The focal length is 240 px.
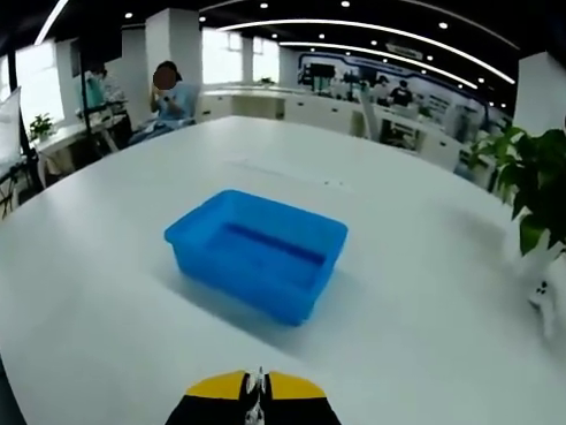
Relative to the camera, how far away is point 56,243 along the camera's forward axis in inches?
10.61

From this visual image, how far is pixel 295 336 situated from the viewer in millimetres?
202

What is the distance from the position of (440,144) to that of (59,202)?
2.779 m

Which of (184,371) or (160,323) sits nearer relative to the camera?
(184,371)

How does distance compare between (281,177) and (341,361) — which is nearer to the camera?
(341,361)

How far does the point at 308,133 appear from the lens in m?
0.887

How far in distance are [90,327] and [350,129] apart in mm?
2702

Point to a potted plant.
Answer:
(556, 206)

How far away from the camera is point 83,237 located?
0.289 meters

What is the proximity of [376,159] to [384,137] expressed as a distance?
4374mm

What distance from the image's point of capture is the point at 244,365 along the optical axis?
0.172 meters

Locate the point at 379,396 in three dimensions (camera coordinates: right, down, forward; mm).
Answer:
(90, 151, 153)

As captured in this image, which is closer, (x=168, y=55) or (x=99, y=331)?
(x=99, y=331)

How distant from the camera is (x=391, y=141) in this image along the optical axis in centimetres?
446.7

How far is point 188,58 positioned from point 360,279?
4.569m

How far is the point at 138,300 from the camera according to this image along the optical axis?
21.2 cm

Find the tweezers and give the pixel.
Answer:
[253,402]

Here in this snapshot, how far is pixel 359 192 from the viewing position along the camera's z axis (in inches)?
18.83

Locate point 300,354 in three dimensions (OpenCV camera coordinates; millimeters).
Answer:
(19, 123, 187)
